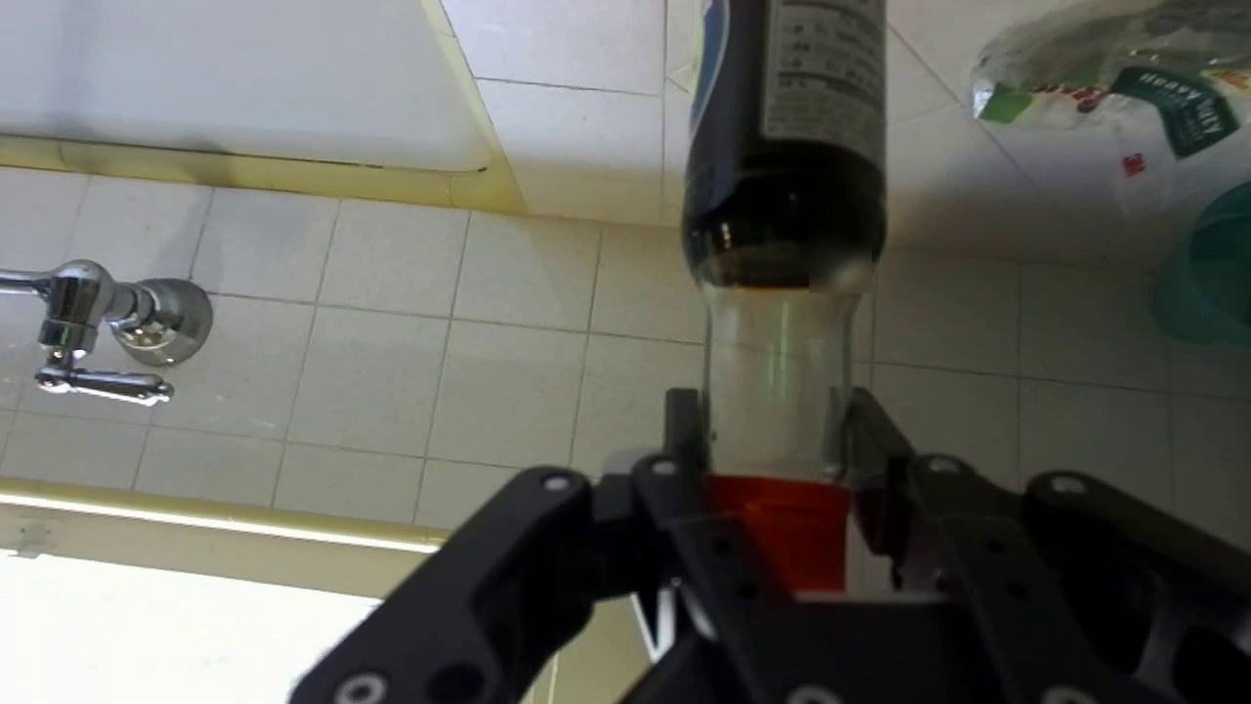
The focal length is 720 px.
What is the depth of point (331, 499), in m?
0.526
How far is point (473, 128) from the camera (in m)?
0.511
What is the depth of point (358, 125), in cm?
52.7
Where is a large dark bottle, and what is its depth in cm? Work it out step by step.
Pixel: (784, 213)
Opposite edges: (683, 240), (884, 240)
Size in pixels = 884 - 683 = 201 px
Actual size ≈ 4.4 cm
Distance from the camera = focal length * actual size / size in pixels = 720 * 4.4 / 201 = 15.8 cm
